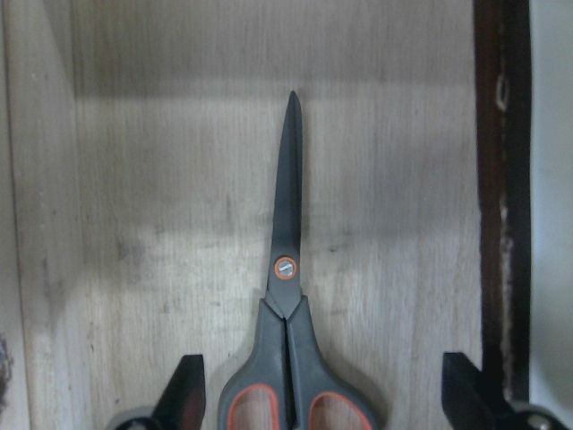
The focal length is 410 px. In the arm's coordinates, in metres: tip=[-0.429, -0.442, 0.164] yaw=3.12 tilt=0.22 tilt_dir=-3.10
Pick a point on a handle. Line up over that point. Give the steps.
Handle: at (315, 382)
Going straight down, the gripper lands at: (299, 333)
Gap right in the image ≈ 0.007 m
Gap up in the image ≈ -0.024 m
Image right, in the arm's axes = (cos(yaw), sin(yaw)) = (cos(3.12), sin(3.12)) = (-1.000, 0.022)
Image up, in the arm's axes = (-sin(yaw), cos(yaw)) = (-0.022, -1.000)
Move = gap right × image right + gap up × image up = 0.007 × (-1.000, 0.022) + (-0.024) × (-0.022, -1.000) = (-0.006, 0.024) m
Goal = tip + move = (-0.429, -0.442) + (-0.006, 0.024) = (-0.435, -0.418) m
Length of the move = √((-0.006)² + 0.024²) = 0.025 m
Already lined up (within 0.02 m)? 0.025 ≥ 0.02, so no
